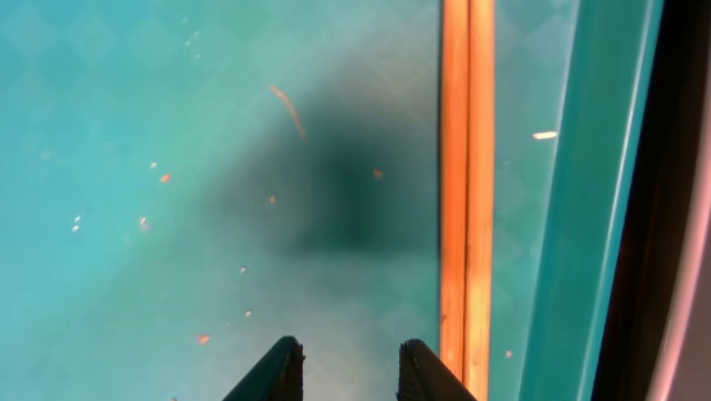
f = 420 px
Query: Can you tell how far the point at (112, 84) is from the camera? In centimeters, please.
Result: 12.2 cm
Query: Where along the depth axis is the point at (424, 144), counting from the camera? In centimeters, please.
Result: 12.5 cm
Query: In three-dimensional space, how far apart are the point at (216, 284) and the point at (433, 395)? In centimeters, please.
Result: 8.6 cm
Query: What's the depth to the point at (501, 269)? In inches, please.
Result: 5.2 in
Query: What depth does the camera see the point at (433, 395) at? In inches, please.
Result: 2.6 in
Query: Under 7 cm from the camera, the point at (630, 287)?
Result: No
